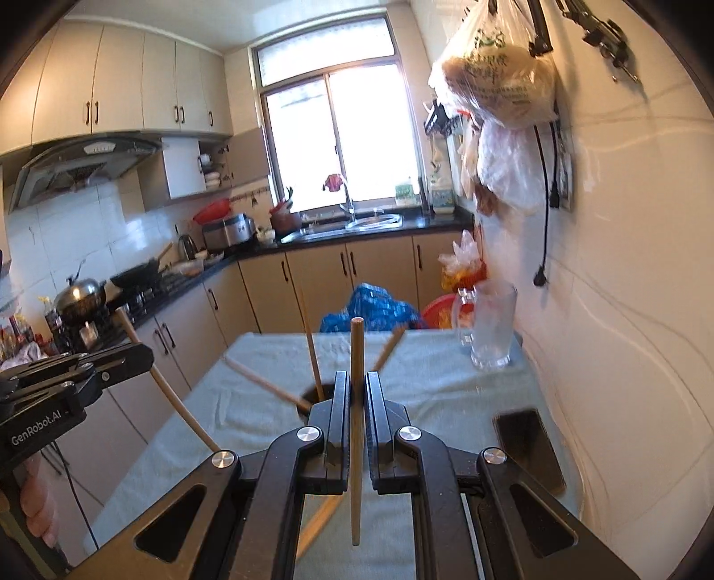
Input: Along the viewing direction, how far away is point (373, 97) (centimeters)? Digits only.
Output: 159
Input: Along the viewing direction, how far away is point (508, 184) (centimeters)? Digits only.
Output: 53
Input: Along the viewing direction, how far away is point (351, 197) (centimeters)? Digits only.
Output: 193
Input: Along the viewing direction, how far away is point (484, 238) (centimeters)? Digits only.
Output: 113
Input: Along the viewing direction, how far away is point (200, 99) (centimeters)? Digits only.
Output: 129
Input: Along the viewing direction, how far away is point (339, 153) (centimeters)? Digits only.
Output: 181
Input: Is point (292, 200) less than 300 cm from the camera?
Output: yes
